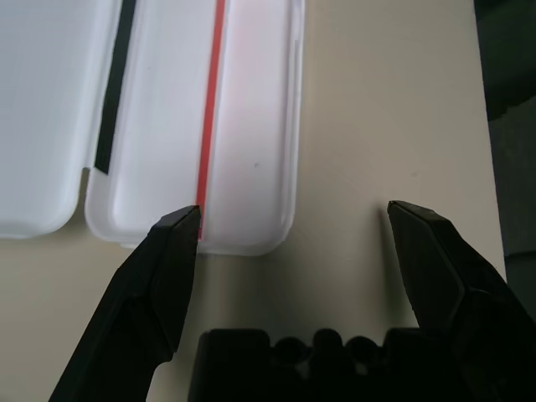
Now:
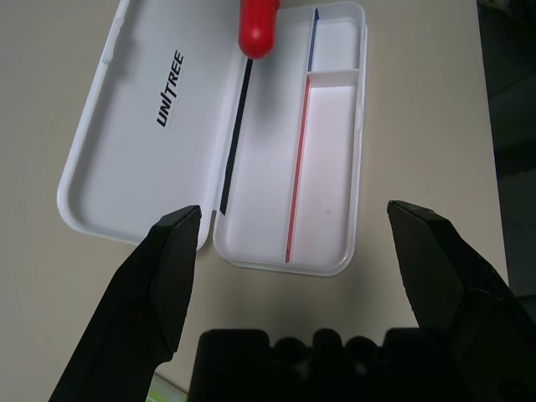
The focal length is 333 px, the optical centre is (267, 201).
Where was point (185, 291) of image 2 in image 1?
on the gripper
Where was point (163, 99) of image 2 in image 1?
out of view
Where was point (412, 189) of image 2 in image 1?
[372, 129]
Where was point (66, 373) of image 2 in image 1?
on the gripper
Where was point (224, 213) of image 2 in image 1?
[106, 173]
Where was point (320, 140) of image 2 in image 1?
[244, 62]
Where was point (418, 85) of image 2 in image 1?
out of view
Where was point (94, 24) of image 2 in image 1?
out of view
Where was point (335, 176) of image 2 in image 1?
[266, 113]
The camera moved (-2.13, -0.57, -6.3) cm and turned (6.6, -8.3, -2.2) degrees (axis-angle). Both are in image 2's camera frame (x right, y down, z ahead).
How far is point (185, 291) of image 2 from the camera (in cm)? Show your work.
Same point in image 1: it moves with the camera, so can't triangulate
Depth ≈ 10.6 cm
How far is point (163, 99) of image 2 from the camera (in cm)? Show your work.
Same point in image 1: out of view, so can't triangulate
Depth ≈ 20.2 cm
